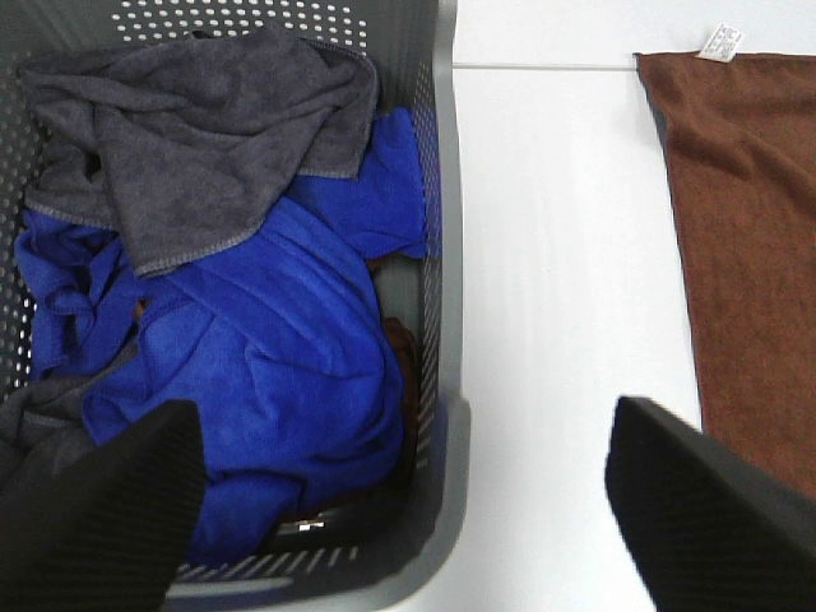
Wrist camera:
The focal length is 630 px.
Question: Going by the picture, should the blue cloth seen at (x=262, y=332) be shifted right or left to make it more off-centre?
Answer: Left.

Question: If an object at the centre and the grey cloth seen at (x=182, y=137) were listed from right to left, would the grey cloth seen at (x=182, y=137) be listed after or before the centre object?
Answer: After.

